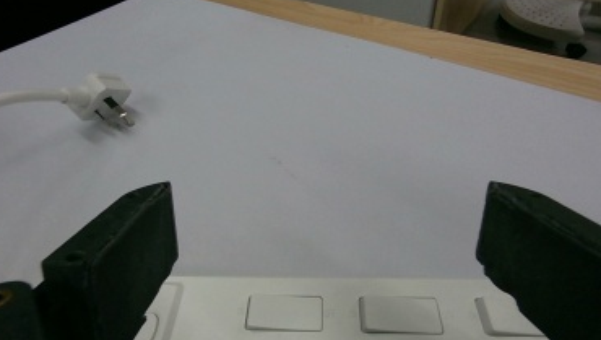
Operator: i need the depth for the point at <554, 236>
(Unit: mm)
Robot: 75 millimeters
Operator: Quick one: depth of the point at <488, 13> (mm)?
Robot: 1716 millimeters
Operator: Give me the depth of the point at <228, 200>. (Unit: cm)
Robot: 21.1 centimeters
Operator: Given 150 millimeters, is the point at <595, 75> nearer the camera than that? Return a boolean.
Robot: false
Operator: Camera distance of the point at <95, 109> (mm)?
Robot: 253 millimeters
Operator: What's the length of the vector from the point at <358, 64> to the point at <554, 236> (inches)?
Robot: 10.1 inches
